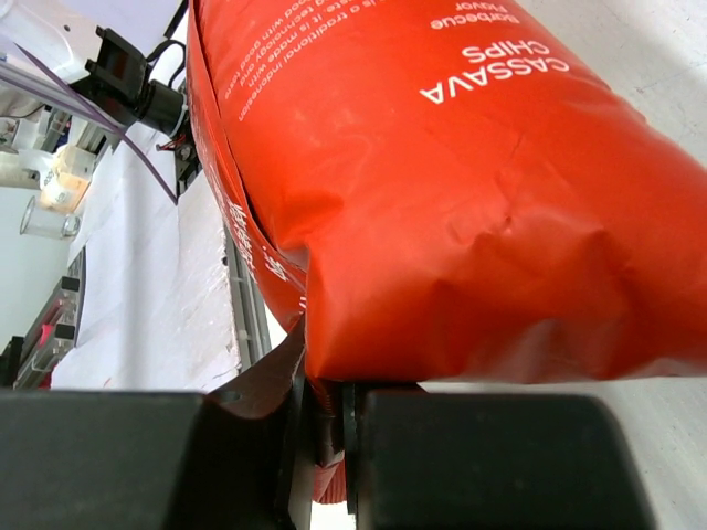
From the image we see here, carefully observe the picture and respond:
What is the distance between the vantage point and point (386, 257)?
0.269ft

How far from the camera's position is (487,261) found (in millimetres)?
79

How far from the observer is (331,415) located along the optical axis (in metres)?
0.093

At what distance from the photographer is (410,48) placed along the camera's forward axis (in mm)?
104

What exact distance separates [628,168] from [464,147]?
0.033 metres

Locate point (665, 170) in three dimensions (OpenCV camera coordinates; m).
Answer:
(0.064, -0.021, 0.088)

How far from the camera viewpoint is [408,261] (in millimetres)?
80

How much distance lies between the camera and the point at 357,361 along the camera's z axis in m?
0.082

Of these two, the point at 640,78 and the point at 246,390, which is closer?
the point at 246,390

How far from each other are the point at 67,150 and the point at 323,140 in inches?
43.31

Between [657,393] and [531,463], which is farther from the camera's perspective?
[657,393]

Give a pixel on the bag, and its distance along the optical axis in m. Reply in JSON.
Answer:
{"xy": [464, 178], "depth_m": 0.085}

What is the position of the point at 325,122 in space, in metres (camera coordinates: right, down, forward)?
(-0.007, -0.036, 0.104)

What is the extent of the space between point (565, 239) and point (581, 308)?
0.57 inches

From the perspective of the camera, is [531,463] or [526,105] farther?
[526,105]

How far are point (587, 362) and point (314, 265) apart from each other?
65 millimetres

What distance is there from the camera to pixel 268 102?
0.117 meters

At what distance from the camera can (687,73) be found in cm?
19.2
